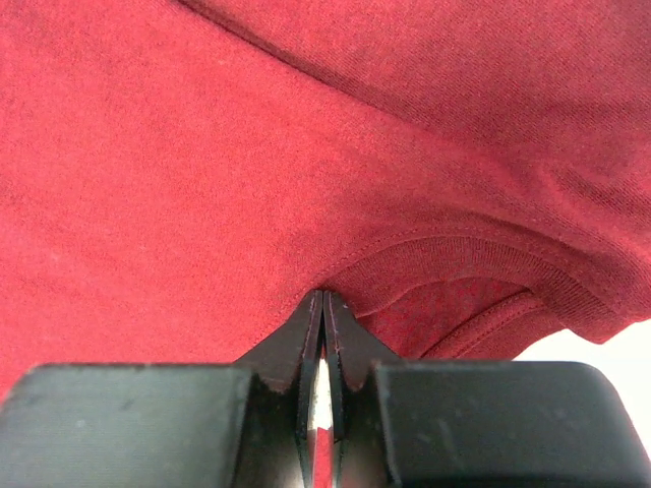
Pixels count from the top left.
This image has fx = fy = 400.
Depth to the spot at (303,351), please. [m]
Roughly 0.091 metres from the viewpoint.
Depth to the spot at (609,325), please. [m]
Roughly 0.128 metres from the viewpoint.
Depth to the spot at (294,264), please. [m]
Roughly 0.140 metres from the viewpoint.
Depth to the spot at (94,169), please. [m]
Roughly 0.135 metres from the viewpoint.
Depth to the spot at (226,329), please. [m]
Roughly 0.154 metres from the viewpoint.
Depth to the spot at (447,49), please. [m]
Roughly 0.104 metres from the viewpoint.
Estimate how far from the lens the spot at (123,221) is. [m]
About 0.141 metres from the camera.
If you measured straight from the spot at (609,325) to the spot at (447,49) with a ruler, what would you get, in m?
About 0.101 metres, straight-line.
